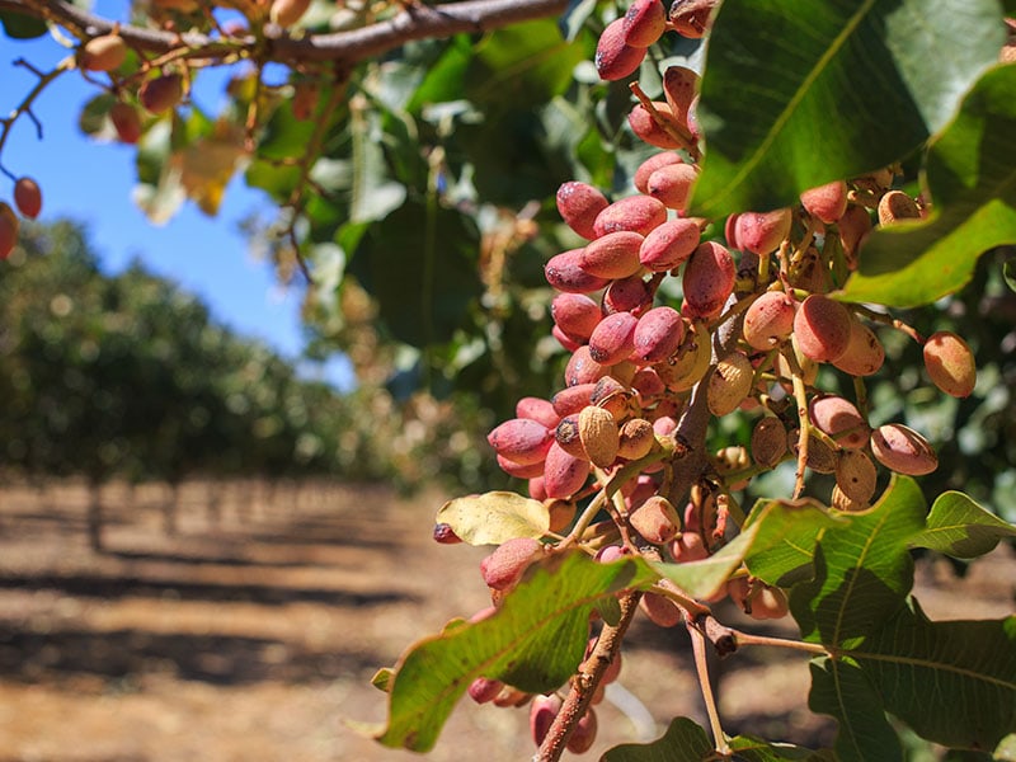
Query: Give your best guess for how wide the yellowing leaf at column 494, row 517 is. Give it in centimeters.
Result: 1.6 centimeters
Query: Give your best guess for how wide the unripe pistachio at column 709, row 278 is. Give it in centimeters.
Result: 1.5 centimeters
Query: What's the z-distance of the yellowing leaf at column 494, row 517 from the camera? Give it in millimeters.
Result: 450 millimeters
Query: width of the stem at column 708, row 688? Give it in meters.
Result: 0.003 meters
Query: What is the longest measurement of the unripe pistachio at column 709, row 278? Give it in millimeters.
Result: 23 millimeters
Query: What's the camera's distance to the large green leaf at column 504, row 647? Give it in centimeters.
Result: 40.4 centimeters
